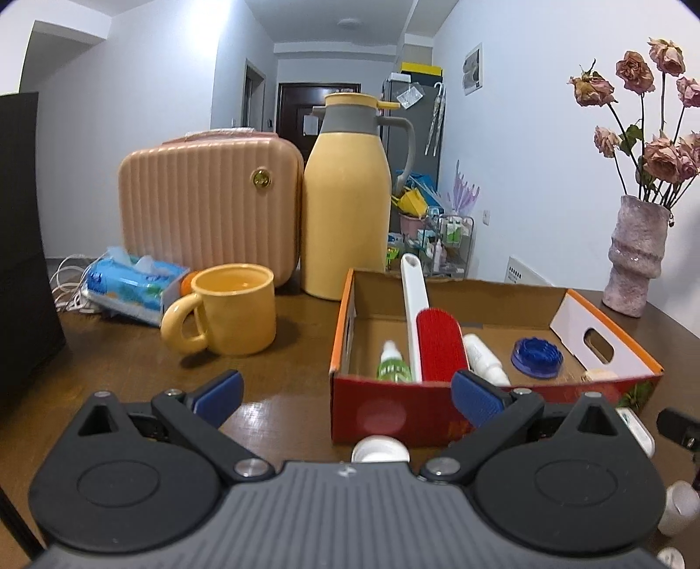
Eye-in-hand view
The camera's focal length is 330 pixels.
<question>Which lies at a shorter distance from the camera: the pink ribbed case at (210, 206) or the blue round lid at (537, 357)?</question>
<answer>blue round lid</answer>
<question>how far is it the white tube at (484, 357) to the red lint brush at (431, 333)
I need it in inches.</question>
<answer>2.6</answer>
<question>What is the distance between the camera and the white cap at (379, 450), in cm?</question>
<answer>21.8</answer>
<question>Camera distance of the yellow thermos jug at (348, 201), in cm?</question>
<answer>45.2</answer>
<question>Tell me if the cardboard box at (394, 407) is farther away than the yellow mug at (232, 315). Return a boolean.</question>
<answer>false</answer>
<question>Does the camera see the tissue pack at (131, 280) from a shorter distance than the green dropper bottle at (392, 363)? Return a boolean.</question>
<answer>false</answer>
